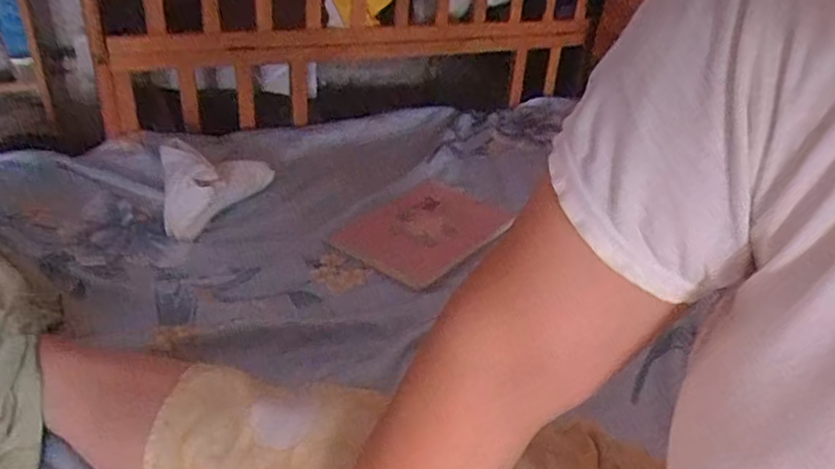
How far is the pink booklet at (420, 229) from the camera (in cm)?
95.8
